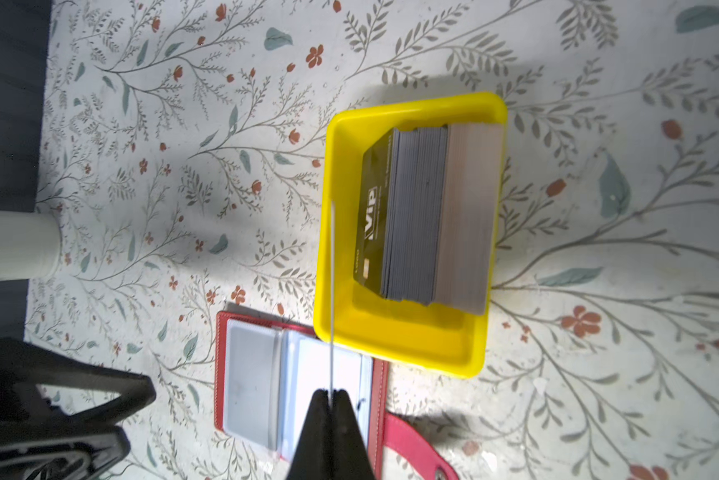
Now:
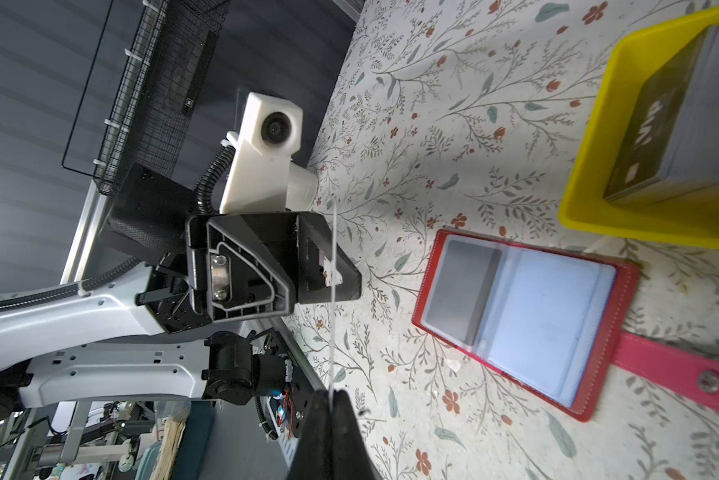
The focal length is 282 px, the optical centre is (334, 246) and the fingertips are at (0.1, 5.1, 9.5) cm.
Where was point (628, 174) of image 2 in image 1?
[364, 269]
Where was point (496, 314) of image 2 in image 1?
[290, 410]
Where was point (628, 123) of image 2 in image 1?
[358, 203]
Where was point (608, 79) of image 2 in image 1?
[329, 157]
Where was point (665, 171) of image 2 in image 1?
[385, 287]
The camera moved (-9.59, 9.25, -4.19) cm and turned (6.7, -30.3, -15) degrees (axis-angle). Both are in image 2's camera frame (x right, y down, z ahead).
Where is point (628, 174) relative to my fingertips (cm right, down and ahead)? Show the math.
In image 1: (364, 269)
Lens distortion: small
Without the rotation = (364, 269) rotated by (-6.7, 30.3, 15) degrees = (527, 344)
Parallax in y = 344 − 174 = 170 px
Pixels from centre = 344 − 246 = 98 px
Depth = (focal length × move down − pixels from centre × move ahead) / parallax = (282 × 9.25 − 98 × (-4.19)) / 170 = (2608.5 − (-410.62)) / 170 = 3019.12 / 170 = 17.8 cm
Right of the camera ≈ 18.7 cm
Down from the camera ≈ -4.2 cm
From the fingertips = (right, down, depth) − fingertips = (18.7, -4.2, 17.8) − (0.1, 5.1, 9.5) = (18.6, -9.3, 8.3) cm
If I closed now, would that point be between the fingertips? no
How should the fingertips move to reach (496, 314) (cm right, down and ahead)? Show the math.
In image 1: (290, 410)
Lens distortion: small
Without the rotation = (290, 410) rotated by (-6.7, 30.3, 15) degrees = (393, 463)
Parallax in y = 463 − 314 = 149 px
Pixels from centre = 463 − 246 = 217 px
Depth = (focal length × move down − pixels from centre × move ahead) / parallax = (282 × 9.25 − 217 × (-4.19)) / 149 = (2608.5 − (-909.23)) / 149 = 3517.73 / 149 = 23.6 cm
Right of the camera ≈ 13.6 cm
Down from the camera ≈ 5.3 cm
From the fingertips = (right, down, depth) − fingertips = (13.6, 5.3, 23.6) − (0.1, 5.1, 9.5) = (13.5, 0.2, 14.1) cm
If I closed now, would that point be between the fingertips? no
